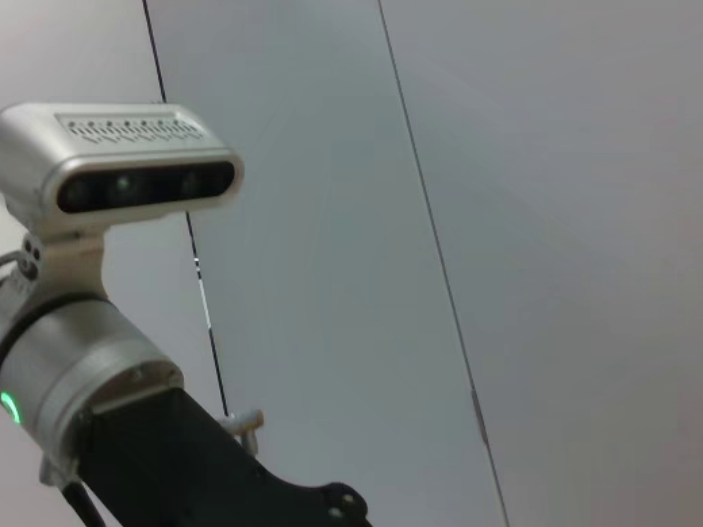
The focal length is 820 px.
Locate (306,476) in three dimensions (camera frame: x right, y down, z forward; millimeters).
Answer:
(-51, 237, 918)

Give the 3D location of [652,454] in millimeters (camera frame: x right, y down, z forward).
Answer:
(218, 139, 604)

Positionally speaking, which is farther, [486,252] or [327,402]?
[327,402]

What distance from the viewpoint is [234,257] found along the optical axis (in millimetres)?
988

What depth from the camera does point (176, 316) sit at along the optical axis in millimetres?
1020

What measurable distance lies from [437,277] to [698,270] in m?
0.239

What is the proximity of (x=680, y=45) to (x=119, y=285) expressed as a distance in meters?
0.679

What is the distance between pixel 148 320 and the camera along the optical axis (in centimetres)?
99.5

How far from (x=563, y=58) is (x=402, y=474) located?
41.6cm

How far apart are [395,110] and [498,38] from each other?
0.129 meters

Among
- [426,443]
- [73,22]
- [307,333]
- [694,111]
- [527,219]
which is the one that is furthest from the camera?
[73,22]

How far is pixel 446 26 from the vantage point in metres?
0.716

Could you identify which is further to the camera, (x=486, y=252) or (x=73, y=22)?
(x=73, y=22)

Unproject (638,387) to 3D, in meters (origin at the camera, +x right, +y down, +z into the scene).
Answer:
(0.210, 0.090, 0.608)

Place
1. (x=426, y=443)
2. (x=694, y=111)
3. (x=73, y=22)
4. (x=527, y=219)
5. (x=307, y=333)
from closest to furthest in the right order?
(x=694, y=111)
(x=527, y=219)
(x=426, y=443)
(x=307, y=333)
(x=73, y=22)

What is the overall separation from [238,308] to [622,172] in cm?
52.8

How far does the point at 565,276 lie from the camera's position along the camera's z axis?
64.5 cm

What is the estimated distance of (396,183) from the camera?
0.775 m

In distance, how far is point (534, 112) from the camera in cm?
65.4

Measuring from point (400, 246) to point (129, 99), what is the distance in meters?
0.472

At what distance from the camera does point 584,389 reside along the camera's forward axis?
0.642m

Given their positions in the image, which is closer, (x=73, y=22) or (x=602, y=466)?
(x=602, y=466)

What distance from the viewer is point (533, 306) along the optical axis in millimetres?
670
